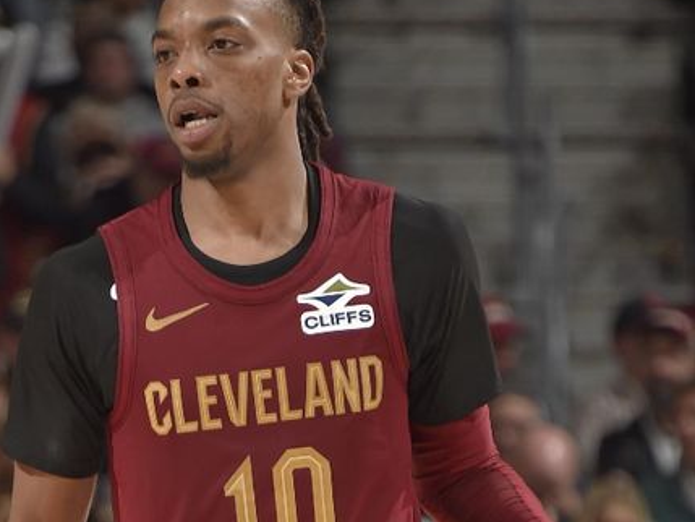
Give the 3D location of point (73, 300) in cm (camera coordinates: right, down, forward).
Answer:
(-43, 6, 785)

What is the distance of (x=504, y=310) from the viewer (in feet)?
58.7

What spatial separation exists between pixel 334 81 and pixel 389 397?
51.5 feet

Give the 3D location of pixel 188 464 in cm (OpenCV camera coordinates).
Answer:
(-24, 31, 772)

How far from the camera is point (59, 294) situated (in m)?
7.87

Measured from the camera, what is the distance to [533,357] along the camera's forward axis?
19524mm

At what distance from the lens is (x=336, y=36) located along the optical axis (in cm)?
2412

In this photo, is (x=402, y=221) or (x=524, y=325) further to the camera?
(x=524, y=325)

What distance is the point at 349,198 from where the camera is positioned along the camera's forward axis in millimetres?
8158

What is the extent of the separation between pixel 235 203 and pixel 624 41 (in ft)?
52.7

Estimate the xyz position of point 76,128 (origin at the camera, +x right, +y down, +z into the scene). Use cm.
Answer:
(-108, -53, 2010)

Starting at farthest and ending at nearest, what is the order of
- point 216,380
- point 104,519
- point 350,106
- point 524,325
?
point 350,106
point 524,325
point 104,519
point 216,380

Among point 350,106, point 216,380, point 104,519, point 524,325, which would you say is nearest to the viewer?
point 216,380

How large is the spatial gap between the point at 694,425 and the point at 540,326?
9.46ft

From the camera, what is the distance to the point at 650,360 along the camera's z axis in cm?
1808

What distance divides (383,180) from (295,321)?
49.5 feet

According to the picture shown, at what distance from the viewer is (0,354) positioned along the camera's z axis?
18.7 m

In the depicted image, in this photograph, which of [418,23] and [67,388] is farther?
[418,23]

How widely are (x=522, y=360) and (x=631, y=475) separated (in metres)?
2.80

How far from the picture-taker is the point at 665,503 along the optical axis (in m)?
16.8

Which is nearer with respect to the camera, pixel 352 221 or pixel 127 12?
pixel 352 221

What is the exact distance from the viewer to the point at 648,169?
916 inches

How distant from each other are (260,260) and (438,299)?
0.29 meters
